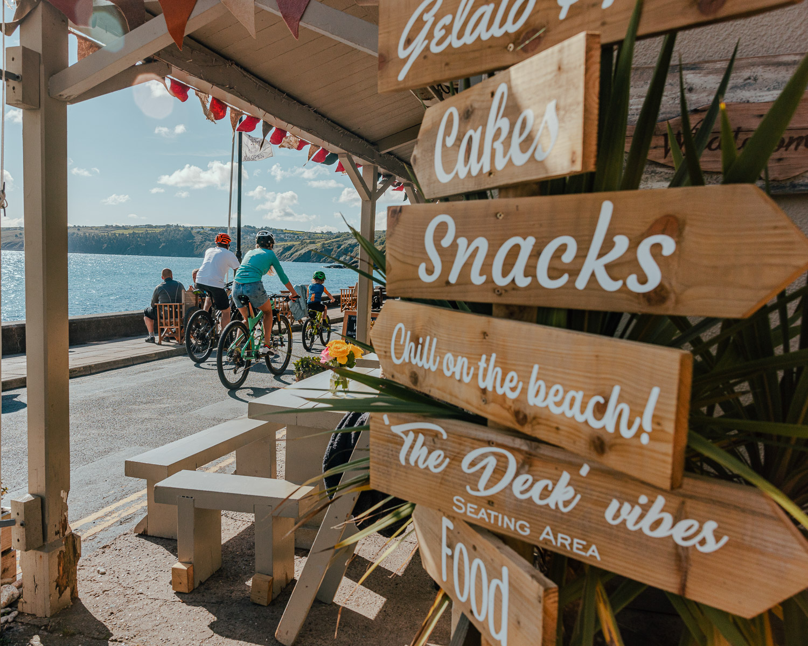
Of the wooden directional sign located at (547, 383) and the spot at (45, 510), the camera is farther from the spot at (45, 510).
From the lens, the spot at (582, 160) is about 1.2 m away.
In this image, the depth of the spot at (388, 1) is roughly 1.6 m.
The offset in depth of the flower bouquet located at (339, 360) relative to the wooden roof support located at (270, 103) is -1.0 m.
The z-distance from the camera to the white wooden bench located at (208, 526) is 2.7 m.
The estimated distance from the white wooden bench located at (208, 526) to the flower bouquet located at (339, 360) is 0.9 m.
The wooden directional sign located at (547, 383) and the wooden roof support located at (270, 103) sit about 3.1 m from each other.
